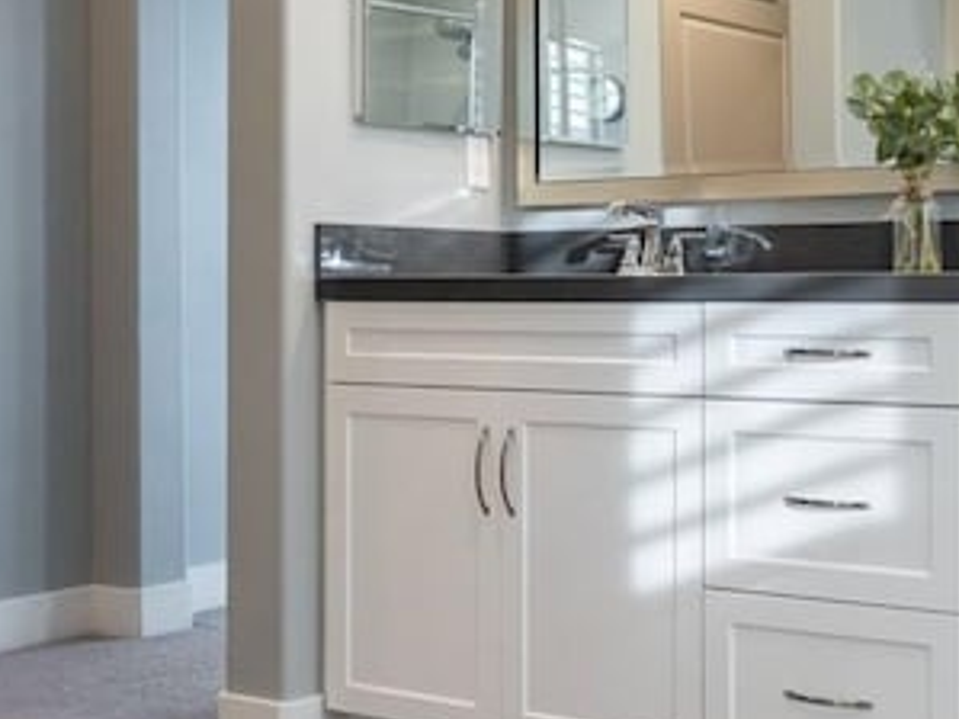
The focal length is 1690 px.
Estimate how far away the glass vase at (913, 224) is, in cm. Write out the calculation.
Edge pixels: (914, 173), (917, 274)
Physical size: about 17.5 cm
Size in the image = sqrt((917 - 914)^2 + (274 - 173)^2) = 101 px
Distance from the camera = focal length * physical size / size in the image = 1690 * 17.5 / 101 = 292.8 cm
